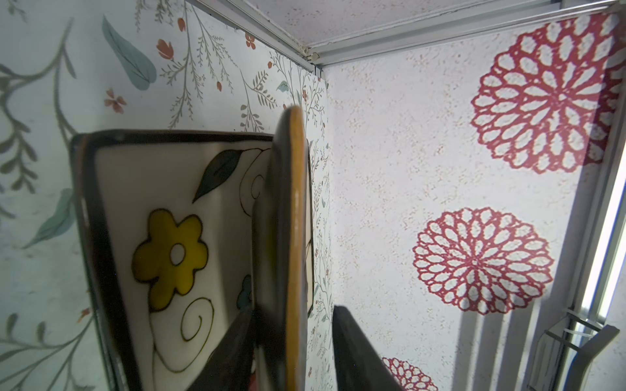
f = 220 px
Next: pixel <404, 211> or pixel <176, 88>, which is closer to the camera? pixel <176, 88>
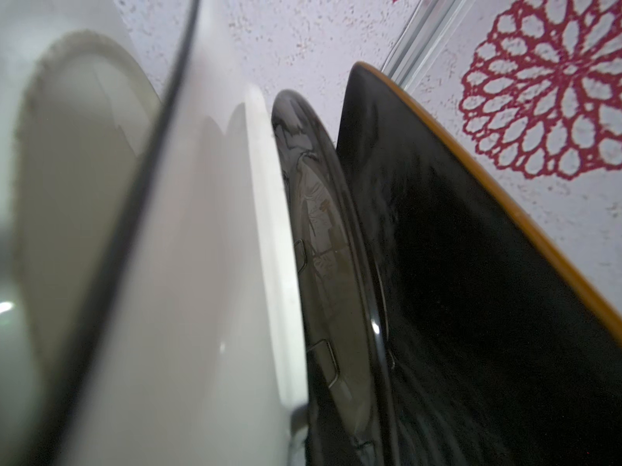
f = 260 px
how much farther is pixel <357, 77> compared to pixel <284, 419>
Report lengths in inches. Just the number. 4
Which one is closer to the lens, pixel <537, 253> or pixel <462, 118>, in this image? pixel <537, 253>
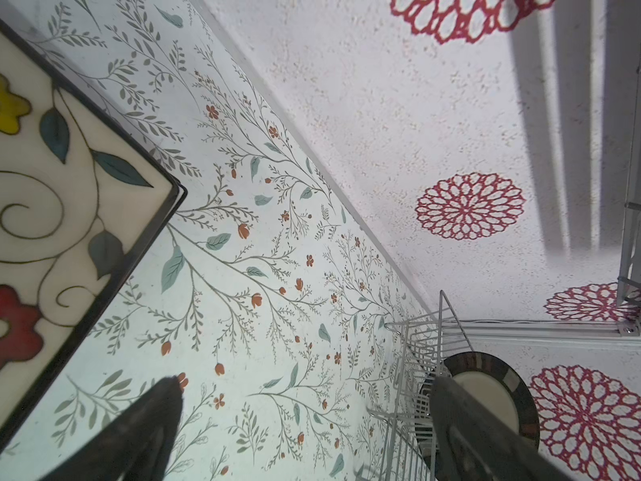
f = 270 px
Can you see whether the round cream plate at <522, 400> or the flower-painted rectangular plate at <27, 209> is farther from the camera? round cream plate
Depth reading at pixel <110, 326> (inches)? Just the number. 8
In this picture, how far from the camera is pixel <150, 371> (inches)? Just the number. 8
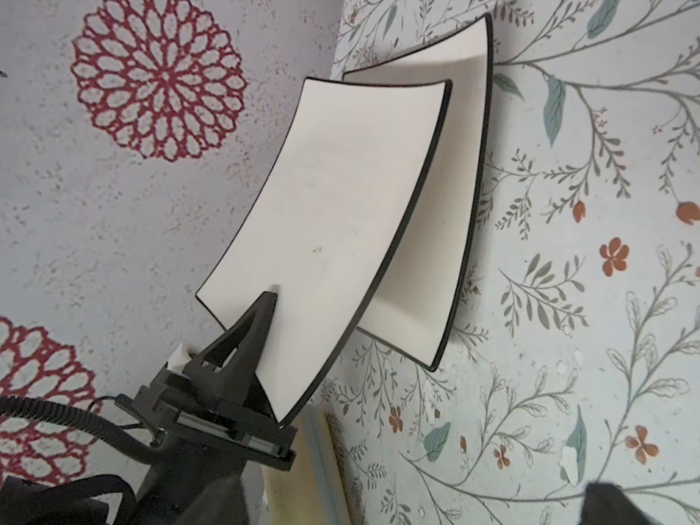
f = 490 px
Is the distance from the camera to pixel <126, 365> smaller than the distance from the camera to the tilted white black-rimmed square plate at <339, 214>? no
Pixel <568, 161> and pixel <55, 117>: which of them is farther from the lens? pixel <55, 117>
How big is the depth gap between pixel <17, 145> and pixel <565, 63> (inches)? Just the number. 10
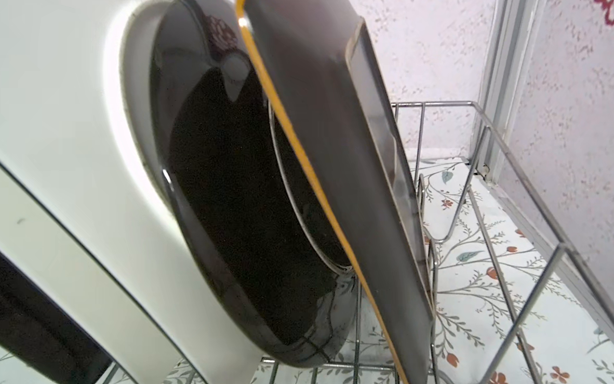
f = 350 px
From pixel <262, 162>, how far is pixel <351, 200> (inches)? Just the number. 2
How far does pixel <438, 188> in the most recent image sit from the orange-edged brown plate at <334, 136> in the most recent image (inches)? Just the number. 13
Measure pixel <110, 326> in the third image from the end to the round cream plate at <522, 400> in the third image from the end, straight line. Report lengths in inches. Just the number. 23
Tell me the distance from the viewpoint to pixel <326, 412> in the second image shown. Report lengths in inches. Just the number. 3
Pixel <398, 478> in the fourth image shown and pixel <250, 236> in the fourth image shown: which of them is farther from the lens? pixel <250, 236> in the fourth image shown
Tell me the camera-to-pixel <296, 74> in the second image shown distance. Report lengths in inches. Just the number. 14
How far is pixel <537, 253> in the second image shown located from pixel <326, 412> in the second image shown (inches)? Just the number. 3
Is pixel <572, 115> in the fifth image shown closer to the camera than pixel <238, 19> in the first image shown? no
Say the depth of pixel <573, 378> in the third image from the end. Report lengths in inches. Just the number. 26
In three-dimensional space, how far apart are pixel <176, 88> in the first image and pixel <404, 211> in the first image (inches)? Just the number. 18
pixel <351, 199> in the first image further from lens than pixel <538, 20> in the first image yes
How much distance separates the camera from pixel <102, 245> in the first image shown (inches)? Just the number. 3
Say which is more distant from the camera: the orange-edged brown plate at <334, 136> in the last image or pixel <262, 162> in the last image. pixel <262, 162> in the last image
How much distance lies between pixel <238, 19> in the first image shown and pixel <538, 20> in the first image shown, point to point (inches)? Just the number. 16
